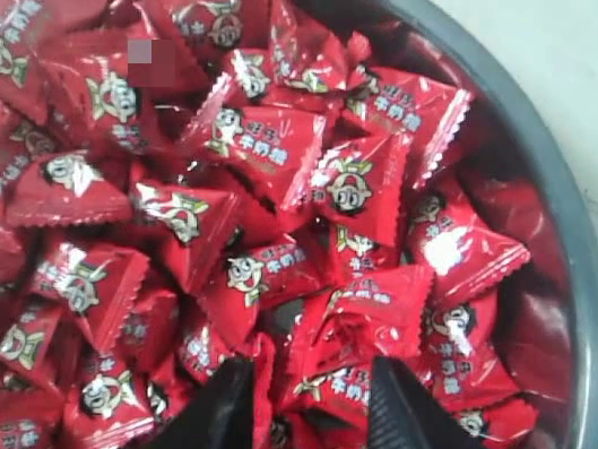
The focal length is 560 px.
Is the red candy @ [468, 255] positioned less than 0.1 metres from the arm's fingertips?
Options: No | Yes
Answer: Yes
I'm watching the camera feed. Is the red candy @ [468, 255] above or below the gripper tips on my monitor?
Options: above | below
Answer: above
